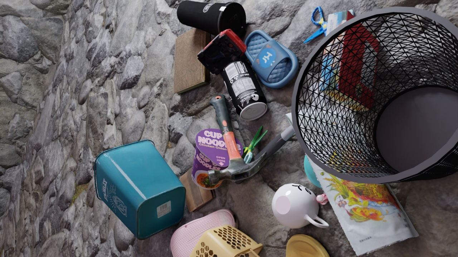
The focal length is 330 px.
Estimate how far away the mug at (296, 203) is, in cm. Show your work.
Edge pixels: (275, 192), (328, 226)
Physical span ≈ 12.7 cm
Apparent span = sqrt((328 - 275)^2 + (226 - 192)^2) = 63 px
Distance = focal length * physical span / apparent span = 330 * 12.7 / 63 = 66.5 cm
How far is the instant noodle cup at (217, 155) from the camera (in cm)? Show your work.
Edge pixels: (213, 128), (213, 189)
Physical span ≈ 15.4 cm
Apparent span = 189 - 128 = 61 px
Distance = focal length * physical span / apparent span = 330 * 15.4 / 61 = 83.3 cm
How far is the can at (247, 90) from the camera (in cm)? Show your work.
Edge pixels: (233, 61), (257, 119)
Physical span ≈ 15.8 cm
Apparent span = sqrt((257 - 233)^2 + (119 - 61)^2) = 63 px
Distance = focal length * physical span / apparent span = 330 * 15.8 / 63 = 82.8 cm
